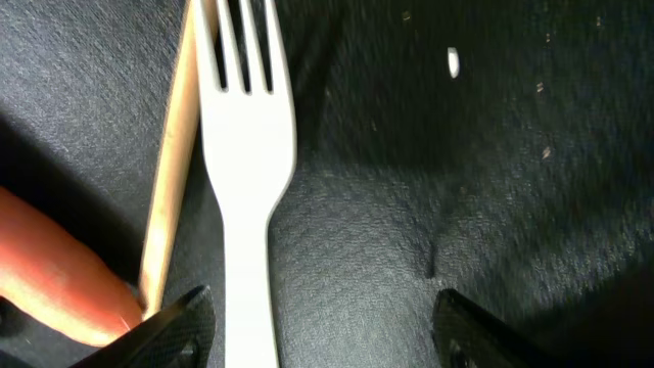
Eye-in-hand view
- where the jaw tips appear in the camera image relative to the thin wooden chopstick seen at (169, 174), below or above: Below
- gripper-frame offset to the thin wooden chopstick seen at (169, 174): Left 0.045 meters, up 0.033 meters, forward 0.017 meters
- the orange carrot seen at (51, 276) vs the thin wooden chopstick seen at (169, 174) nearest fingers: The thin wooden chopstick
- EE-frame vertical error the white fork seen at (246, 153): Up 0.040 meters
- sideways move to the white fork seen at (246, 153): Left 0.021 meters
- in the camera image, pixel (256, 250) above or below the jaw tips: Above
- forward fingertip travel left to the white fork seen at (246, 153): 0.015 meters
